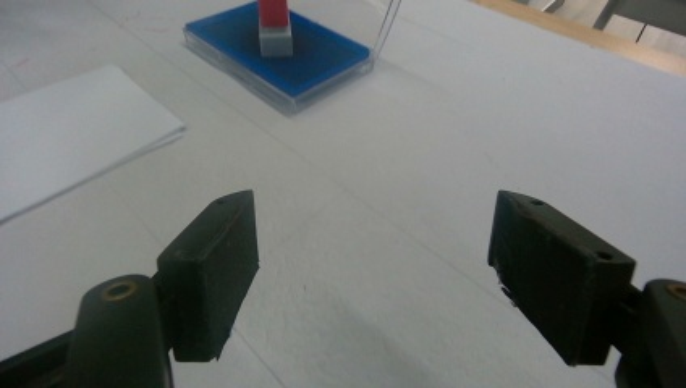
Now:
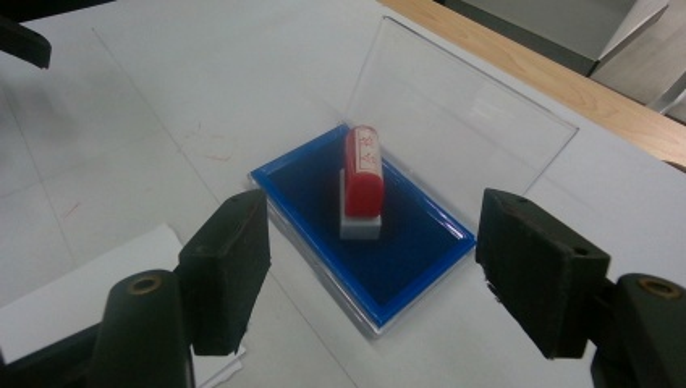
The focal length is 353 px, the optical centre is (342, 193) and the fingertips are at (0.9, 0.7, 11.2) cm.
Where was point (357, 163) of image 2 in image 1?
out of view
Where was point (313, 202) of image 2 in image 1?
[240, 40]
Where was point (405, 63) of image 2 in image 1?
out of view
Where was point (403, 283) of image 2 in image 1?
[312, 75]
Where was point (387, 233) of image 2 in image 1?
[299, 50]
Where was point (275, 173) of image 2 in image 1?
[208, 26]
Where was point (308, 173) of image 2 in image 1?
[235, 25]
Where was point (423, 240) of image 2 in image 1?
[328, 54]
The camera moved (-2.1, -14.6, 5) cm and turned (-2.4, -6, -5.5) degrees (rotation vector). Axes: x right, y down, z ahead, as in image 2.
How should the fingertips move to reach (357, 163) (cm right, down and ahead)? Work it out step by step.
In image 1: out of view, so can't triangulate
Estimated depth: about 18.2 cm
Right of the camera = (x - centre x) * depth / focal length = (357 - 342) * 18.2 / 353 = 0.8 cm
Down from the camera = (y - centre y) * depth / focal length = (163 - 193) * 18.2 / 353 = -1.5 cm
Offset = (right, down, depth) - fingertips = (0.8, -1.5, 18.2) - (0.9, 0.7, 11.2) = (-0.1, -2.2, 7.0) cm
Would the fingertips close on that exact spot? no
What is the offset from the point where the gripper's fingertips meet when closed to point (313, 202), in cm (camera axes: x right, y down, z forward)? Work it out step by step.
In image 1: (240, 40)
Lens distortion: small
Without the rotation = (240, 40) rotated by (2.4, 6, 5.5) degrees = (293, 18)
Parallax in y = 18 - 202 = -184 px
Pixels from centre = 18 - 193 = -175 px
Depth = (focal length * move down - pixels from centre * move ahead) / parallax = (353 * (-14.6) - (-175) * 5) / (-184) = (-5153.8 - (-875)) / (-184) = -4278.8 / (-184) = 23.3 cm
Right of the camera = (x - centre x) * depth / focal length = (313 - 342) * 23.3 / 353 = -1.9 cm
Down from the camera = (y - centre y) * depth / focal length = (202 - 193) * 23.3 / 353 = 0.6 cm
Offset = (right, down, depth) - fingertips = (-1.9, 0.6, 23.3) - (0.9, 0.7, 11.2) = (-2.8, -0.1, 12.1) cm
Would the fingertips close on that exact spot? no
